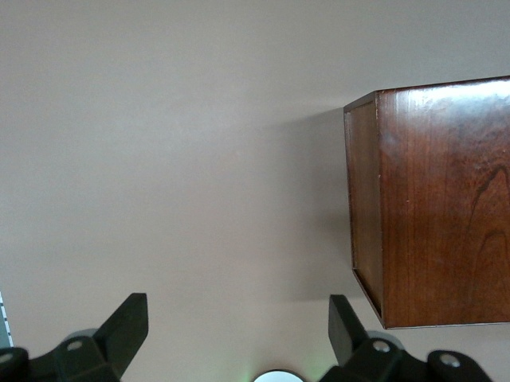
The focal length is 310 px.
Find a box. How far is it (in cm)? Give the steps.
Location: (439, 199)
Opposite edges: (426, 86), (438, 324)
Size in the image = √((438 − 426)² + (324 − 86)²) = 238 px
True size ≈ 33.6 cm
Distance from the camera = focal length × true size ÷ size in the image = 310 × 33.6 ÷ 238 = 43.8 cm
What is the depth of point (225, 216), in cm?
65.8
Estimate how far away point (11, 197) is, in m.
0.684
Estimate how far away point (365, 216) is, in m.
0.511
